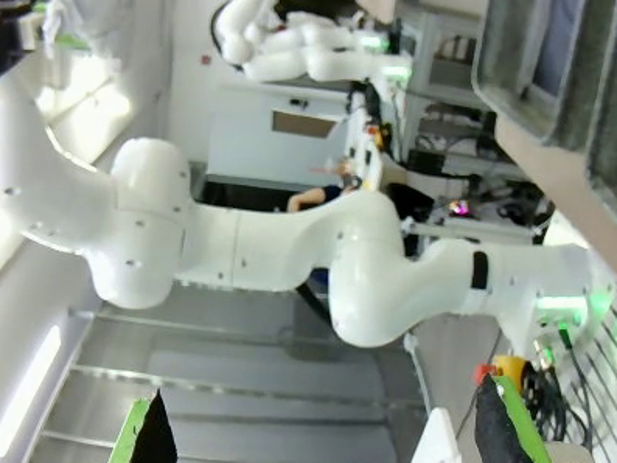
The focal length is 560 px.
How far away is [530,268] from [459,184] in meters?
1.80

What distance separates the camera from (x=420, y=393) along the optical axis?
3968 mm

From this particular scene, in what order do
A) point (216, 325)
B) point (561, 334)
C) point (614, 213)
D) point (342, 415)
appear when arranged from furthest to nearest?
point (216, 325), point (342, 415), point (561, 334), point (614, 213)

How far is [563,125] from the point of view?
0.52 meters

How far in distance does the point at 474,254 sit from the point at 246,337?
342.0cm

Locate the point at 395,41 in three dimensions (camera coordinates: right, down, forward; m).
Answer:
(0.361, -0.792, 2.263)

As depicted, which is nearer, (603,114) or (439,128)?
(603,114)

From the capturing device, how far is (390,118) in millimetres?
2265

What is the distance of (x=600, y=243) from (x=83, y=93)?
11.599 feet

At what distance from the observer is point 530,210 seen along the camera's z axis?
8.444 feet

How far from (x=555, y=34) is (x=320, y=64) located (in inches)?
63.55

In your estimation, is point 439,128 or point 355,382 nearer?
point 439,128

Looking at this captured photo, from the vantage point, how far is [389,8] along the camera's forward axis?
79.41 inches

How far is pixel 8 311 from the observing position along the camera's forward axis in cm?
271.9

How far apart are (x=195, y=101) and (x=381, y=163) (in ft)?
11.56

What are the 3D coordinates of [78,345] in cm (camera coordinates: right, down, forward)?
(-146.7, 72.2, 338.2)

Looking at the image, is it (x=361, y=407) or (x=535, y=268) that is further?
(x=361, y=407)

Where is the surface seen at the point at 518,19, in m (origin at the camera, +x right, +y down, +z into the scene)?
(0.299, -0.304, 0.738)

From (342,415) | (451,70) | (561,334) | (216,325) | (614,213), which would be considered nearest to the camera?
(614,213)

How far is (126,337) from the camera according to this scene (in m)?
3.70

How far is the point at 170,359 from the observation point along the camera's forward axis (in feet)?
12.06

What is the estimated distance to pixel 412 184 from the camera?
2479 millimetres

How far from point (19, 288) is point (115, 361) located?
918 millimetres
